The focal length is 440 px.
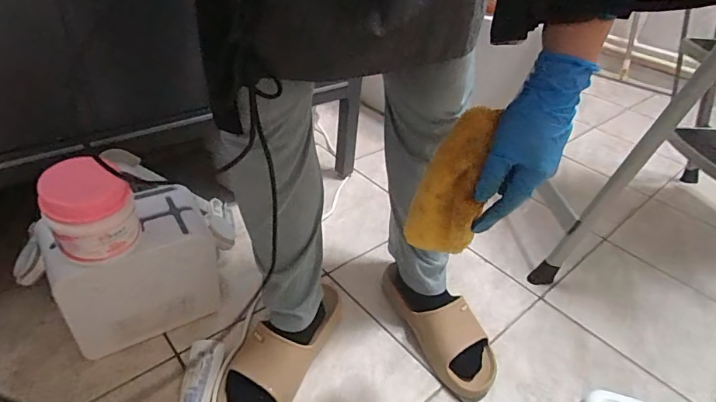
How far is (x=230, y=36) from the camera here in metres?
0.416

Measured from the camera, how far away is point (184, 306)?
695mm

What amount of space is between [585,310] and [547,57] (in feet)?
2.251

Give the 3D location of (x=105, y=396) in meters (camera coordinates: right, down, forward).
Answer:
(-0.356, 0.275, 0.619)

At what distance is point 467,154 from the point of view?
1.354 ft

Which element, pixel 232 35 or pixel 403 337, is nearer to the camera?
pixel 232 35

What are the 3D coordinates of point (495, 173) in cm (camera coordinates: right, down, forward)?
(12.4, -2.5, 39.9)

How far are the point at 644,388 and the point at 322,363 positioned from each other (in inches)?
20.46

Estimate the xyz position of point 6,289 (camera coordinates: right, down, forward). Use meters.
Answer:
(-0.576, 0.146, 0.721)

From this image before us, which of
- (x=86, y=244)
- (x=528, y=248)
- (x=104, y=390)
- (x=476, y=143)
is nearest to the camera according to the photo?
(x=476, y=143)

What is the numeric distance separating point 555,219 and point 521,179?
571mm

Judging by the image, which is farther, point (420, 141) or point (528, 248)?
point (528, 248)

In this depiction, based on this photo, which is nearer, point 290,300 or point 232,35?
point 232,35

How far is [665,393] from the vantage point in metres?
0.729

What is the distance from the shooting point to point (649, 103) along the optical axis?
5.093ft

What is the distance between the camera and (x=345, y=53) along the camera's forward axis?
0.453m

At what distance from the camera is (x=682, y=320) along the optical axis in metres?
0.939

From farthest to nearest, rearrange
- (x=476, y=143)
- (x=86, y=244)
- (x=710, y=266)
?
(x=710, y=266) → (x=86, y=244) → (x=476, y=143)

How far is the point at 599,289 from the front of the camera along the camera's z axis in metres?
0.957

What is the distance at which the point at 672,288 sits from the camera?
1.013 meters

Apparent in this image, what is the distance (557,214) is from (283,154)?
624mm

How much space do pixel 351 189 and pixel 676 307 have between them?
771 mm

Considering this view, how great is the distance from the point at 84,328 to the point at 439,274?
21.17 inches
